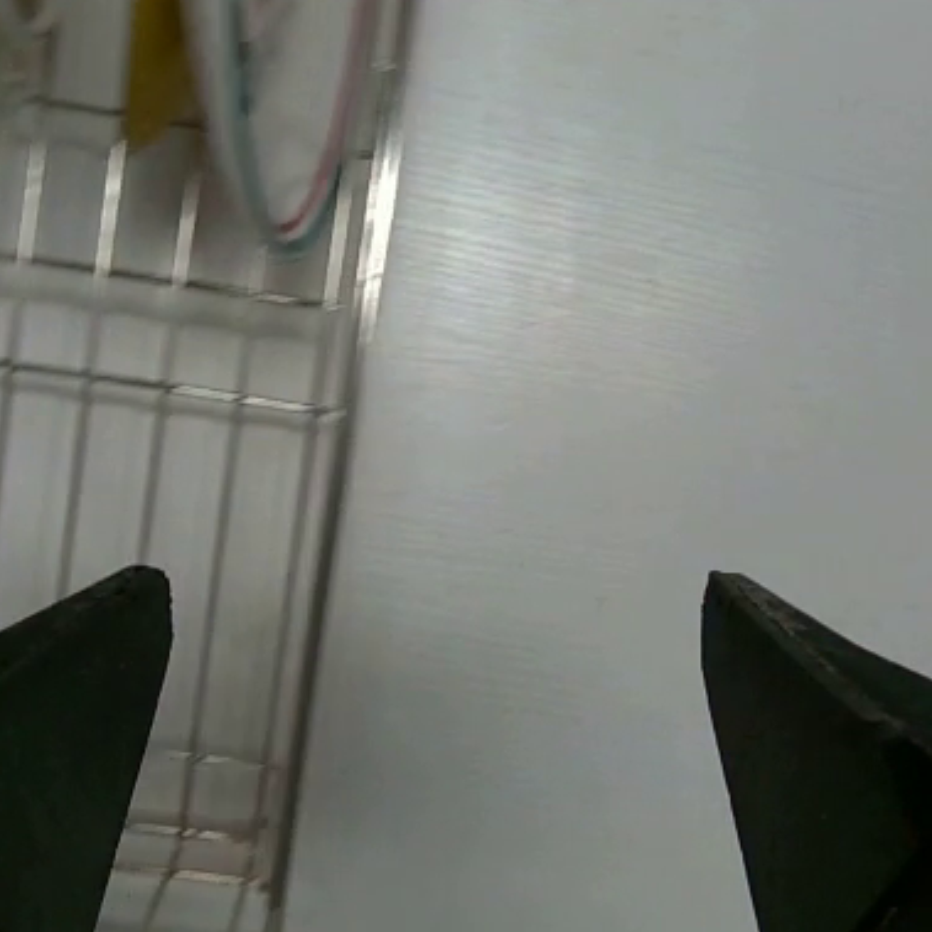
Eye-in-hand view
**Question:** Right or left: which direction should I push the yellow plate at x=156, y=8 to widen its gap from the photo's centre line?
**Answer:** left

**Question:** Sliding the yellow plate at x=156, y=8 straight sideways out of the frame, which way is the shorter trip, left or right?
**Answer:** left

